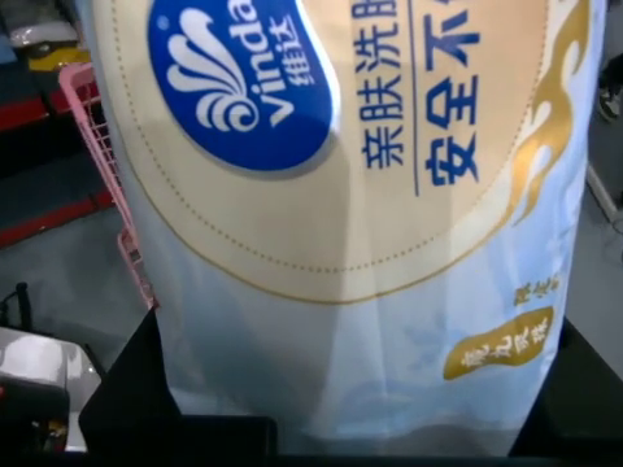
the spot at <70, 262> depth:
113 centimetres
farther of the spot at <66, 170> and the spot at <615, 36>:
the spot at <615, 36>
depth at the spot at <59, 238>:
113 centimetres
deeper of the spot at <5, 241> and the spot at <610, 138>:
the spot at <610, 138>
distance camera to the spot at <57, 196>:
108 centimetres
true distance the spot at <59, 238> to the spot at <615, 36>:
249 centimetres
